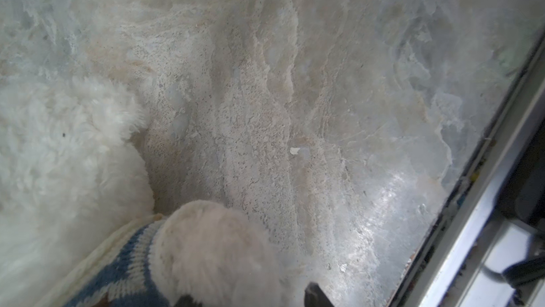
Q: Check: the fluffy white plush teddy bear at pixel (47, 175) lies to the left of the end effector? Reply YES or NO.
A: YES.
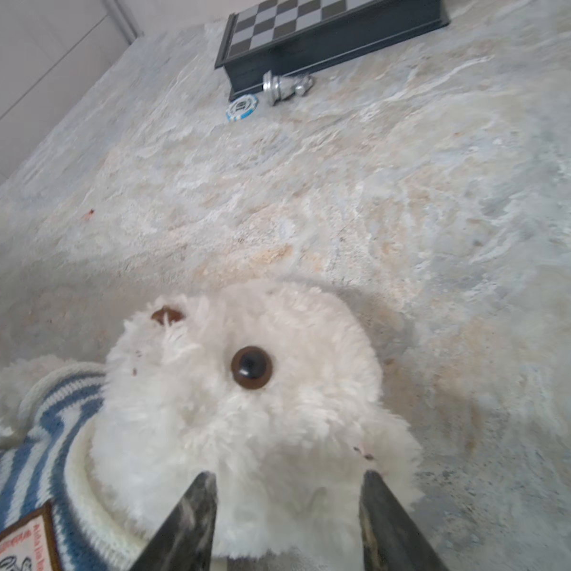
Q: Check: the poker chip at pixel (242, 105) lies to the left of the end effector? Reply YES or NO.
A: YES.
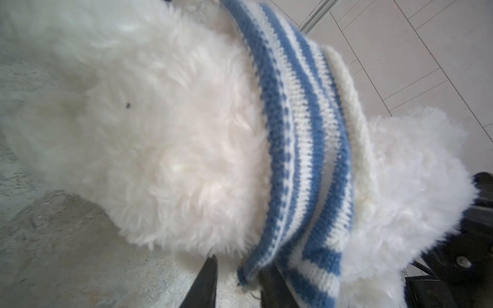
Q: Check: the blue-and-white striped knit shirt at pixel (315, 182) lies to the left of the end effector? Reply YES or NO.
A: NO.
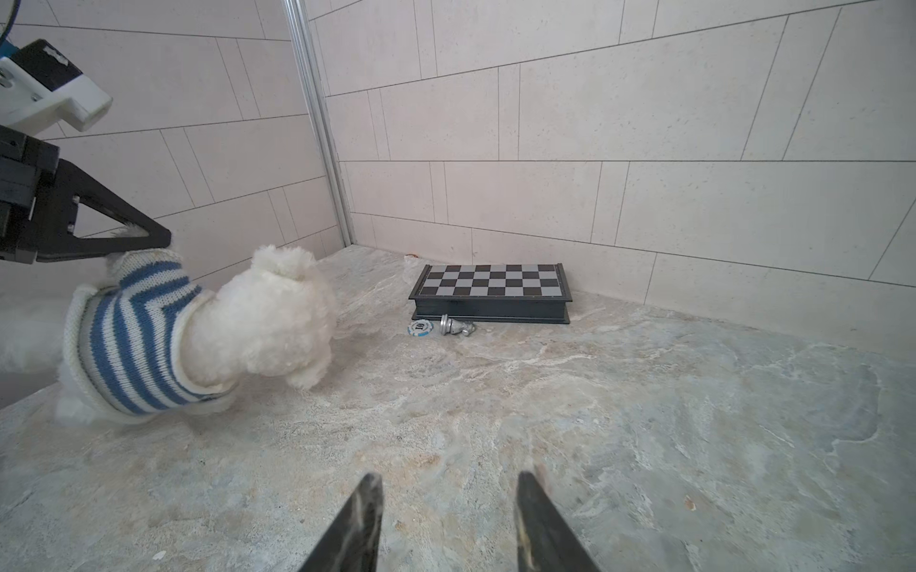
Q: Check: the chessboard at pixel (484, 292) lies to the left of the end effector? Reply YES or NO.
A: NO.
